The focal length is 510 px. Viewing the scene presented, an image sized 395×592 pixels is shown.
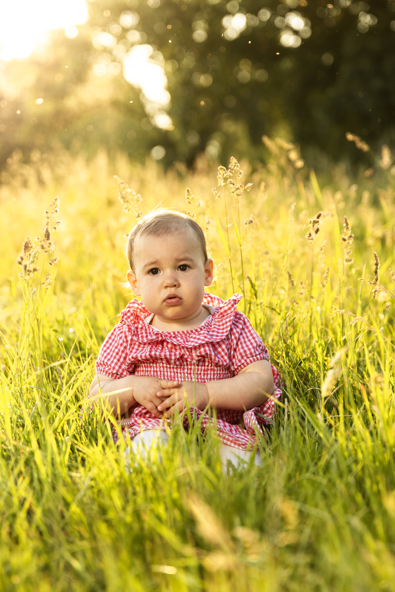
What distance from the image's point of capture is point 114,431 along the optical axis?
1991mm

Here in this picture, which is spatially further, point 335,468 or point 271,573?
point 335,468

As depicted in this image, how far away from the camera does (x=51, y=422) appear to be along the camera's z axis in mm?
1921

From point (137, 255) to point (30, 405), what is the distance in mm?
721

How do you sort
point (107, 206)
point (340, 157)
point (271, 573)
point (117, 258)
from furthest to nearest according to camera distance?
point (340, 157)
point (107, 206)
point (117, 258)
point (271, 573)

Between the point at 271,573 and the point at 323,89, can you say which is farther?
the point at 323,89

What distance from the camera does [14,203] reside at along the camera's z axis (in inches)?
251

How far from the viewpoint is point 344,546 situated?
1.11 metres

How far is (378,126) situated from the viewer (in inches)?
502

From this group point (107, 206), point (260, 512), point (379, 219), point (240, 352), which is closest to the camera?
point (260, 512)

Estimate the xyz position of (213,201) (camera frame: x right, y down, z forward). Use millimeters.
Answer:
(165, -1010, 5447)

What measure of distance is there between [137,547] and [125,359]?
0.94 metres

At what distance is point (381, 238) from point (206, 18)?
42.0ft

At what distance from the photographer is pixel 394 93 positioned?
39.7 feet

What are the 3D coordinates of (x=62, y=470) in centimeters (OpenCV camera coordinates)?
(-41, 53, 155)

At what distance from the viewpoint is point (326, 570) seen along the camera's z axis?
1076 mm

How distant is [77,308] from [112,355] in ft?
4.38

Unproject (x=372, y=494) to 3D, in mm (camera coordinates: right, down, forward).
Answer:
(466, 527, 1354)

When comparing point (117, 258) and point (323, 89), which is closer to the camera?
point (117, 258)

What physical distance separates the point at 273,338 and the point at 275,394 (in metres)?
0.44

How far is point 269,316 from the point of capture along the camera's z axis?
106 inches

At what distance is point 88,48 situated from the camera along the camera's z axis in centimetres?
1786

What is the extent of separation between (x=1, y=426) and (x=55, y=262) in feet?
2.25
